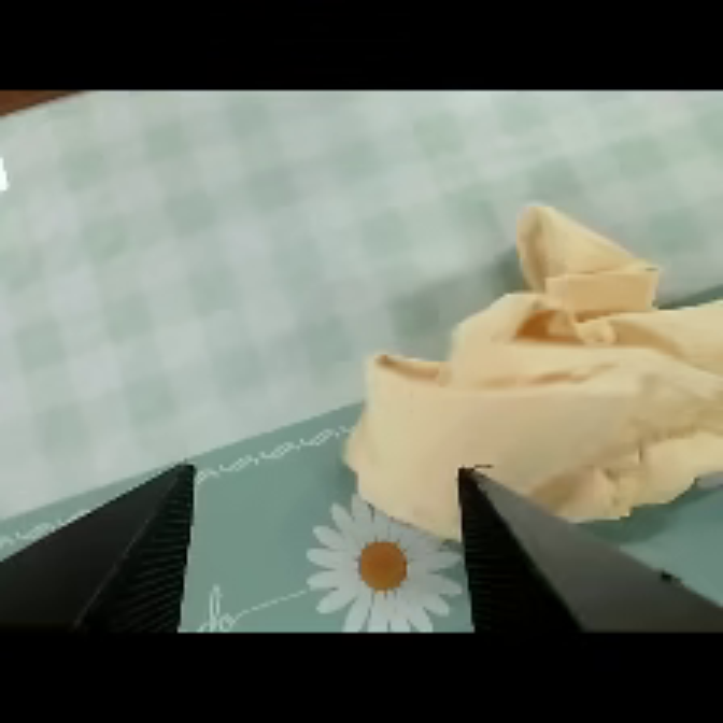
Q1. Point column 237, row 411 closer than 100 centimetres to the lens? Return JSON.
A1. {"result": true}

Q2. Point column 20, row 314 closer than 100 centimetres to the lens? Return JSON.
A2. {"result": true}

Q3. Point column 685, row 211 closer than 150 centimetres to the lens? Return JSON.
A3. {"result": true}

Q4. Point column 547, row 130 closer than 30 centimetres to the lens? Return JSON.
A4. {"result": false}

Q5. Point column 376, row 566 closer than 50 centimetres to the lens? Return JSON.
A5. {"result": false}

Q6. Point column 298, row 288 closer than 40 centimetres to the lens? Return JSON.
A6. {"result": false}

